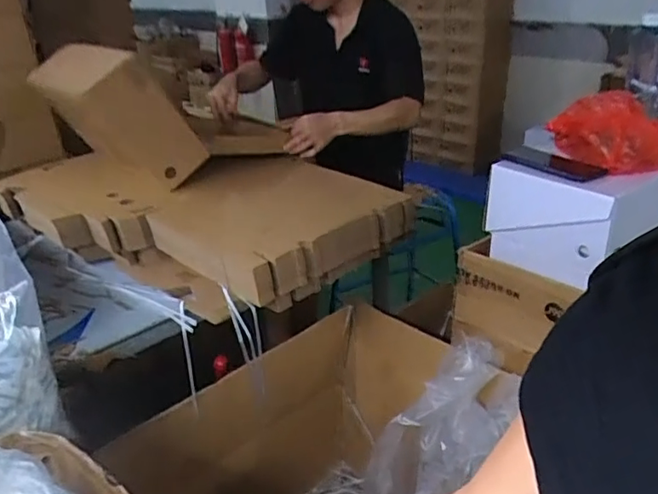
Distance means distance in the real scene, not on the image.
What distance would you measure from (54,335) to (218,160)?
1.489ft

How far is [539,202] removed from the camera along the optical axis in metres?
0.885

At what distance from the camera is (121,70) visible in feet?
3.022

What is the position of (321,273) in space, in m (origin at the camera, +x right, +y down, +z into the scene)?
(-0.012, 0.046, 0.962)

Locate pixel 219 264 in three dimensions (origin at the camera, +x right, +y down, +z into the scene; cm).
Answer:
(-18.1, 2.9, 94.7)

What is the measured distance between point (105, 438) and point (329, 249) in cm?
46.4

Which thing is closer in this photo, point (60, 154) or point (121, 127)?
point (121, 127)

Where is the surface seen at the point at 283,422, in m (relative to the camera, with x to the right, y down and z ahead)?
(-0.099, 0.382, 1.234)

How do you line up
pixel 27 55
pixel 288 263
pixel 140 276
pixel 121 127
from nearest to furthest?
pixel 288 263
pixel 121 127
pixel 140 276
pixel 27 55

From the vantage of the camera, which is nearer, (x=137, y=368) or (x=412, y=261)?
(x=137, y=368)

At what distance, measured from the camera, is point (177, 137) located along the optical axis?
3.522 ft

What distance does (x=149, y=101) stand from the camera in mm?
997

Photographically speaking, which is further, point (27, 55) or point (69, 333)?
point (27, 55)

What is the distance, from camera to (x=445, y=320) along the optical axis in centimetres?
158.6

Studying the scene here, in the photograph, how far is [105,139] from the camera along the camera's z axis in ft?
3.618

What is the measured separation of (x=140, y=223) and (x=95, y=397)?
1.024ft

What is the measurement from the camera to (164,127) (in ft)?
3.408

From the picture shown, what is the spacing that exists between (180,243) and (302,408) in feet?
1.578

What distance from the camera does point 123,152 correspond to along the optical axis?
1.090m

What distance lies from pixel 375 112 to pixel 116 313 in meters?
0.732

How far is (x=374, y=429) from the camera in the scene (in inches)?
56.03

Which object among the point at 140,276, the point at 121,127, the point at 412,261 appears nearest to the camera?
the point at 121,127

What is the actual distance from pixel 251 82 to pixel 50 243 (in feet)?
2.559
